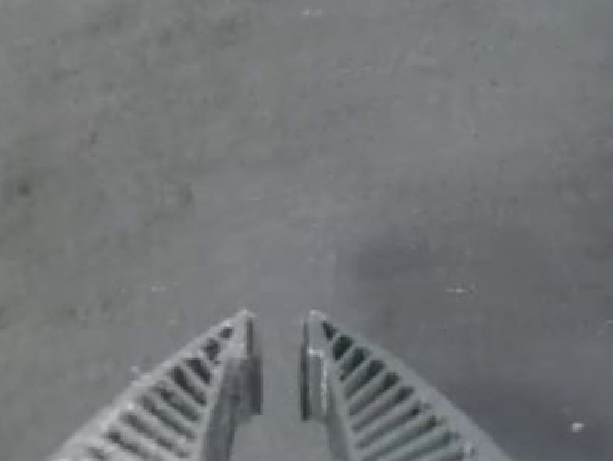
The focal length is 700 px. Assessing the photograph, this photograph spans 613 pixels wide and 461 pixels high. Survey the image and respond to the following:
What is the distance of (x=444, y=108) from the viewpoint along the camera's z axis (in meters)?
0.168

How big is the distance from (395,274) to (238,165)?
48mm

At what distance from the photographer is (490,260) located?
157 mm

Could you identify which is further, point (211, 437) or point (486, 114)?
point (486, 114)

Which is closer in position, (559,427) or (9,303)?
(559,427)

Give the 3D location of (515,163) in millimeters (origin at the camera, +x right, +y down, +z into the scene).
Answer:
(49, -16, 162)

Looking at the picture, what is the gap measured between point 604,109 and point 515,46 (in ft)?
0.085

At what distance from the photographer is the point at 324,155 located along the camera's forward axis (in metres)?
0.170

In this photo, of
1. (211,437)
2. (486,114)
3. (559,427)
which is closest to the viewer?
(211,437)

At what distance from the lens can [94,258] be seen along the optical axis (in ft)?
0.569

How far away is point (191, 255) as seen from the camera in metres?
0.169

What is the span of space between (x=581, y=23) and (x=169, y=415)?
134 millimetres

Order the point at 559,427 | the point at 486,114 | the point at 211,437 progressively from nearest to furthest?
1. the point at 211,437
2. the point at 559,427
3. the point at 486,114

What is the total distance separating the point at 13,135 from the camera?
18.7cm

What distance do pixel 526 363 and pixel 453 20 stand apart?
0.085 meters

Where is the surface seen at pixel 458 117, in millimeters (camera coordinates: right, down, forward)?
(36, -27, 167)

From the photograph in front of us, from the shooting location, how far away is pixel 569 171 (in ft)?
0.523

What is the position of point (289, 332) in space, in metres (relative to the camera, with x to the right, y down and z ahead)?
(-0.004, 0.024, 0.161)

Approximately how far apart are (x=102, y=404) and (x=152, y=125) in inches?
2.76

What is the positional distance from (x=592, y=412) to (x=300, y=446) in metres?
0.063

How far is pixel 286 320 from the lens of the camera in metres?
0.162

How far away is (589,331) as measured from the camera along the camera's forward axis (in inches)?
5.89
